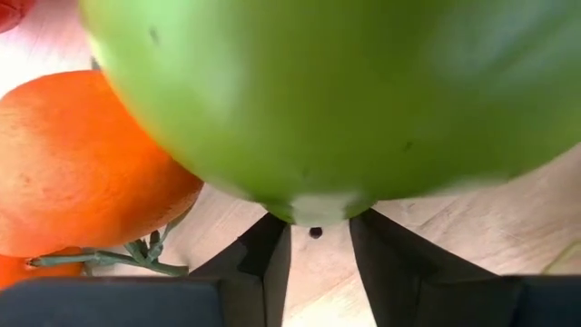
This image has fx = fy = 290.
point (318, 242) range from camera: 111 millimetres
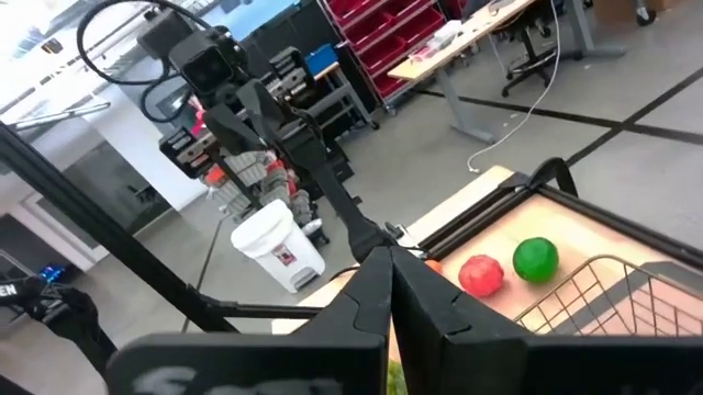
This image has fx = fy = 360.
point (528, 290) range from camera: 606 millimetres
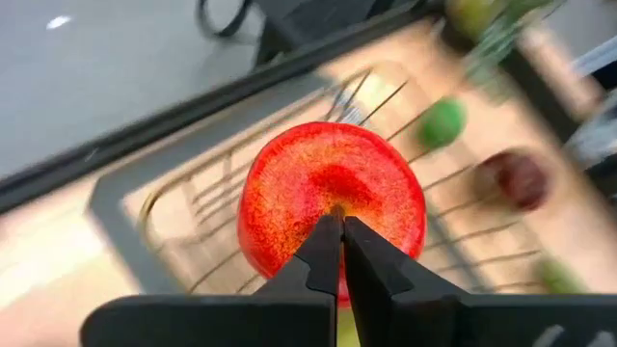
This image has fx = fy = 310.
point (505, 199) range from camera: 357 millimetres
